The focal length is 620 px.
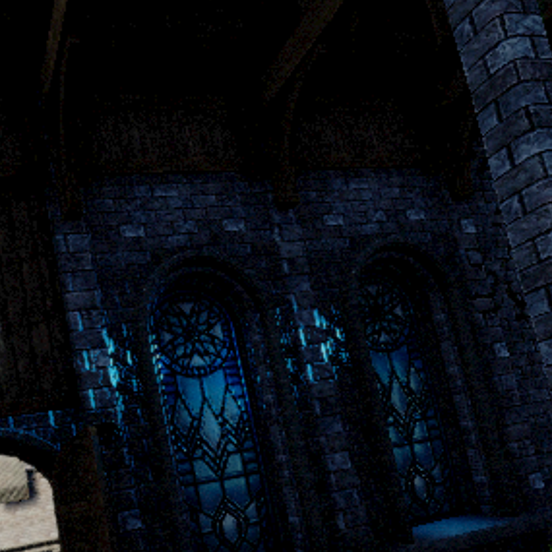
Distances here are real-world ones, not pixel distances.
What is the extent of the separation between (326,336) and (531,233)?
11.9ft

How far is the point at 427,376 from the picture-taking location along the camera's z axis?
9823 millimetres

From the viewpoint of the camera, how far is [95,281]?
24.3 feet

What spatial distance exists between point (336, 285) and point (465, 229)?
2.52 meters

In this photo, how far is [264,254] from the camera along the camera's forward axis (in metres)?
8.76

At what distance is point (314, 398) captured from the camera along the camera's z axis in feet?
27.1

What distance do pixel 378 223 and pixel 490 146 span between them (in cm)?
398

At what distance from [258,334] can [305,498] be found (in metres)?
2.18

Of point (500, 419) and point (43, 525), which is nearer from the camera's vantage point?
point (500, 419)

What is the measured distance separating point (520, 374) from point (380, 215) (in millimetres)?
3155

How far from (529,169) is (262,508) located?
4.83 meters

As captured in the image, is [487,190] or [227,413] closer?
[227,413]

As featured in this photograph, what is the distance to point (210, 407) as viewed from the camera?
8.01 metres

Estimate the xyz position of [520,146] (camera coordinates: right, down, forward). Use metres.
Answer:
(1.82, -0.93, 5.68)

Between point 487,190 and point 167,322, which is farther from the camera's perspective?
point 487,190

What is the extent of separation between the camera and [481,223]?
1080cm

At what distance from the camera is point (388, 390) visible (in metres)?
9.41

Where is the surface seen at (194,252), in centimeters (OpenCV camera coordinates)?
(-105, -26, 795)

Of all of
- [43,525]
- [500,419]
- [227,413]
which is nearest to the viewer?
[227,413]

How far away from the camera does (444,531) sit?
8371 millimetres

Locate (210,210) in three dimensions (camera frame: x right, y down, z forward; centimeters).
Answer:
(-92, -83, 862)

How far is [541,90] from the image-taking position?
5.78 metres

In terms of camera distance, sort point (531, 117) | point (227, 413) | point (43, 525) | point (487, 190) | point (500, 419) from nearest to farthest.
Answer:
1. point (531, 117)
2. point (227, 413)
3. point (500, 419)
4. point (487, 190)
5. point (43, 525)
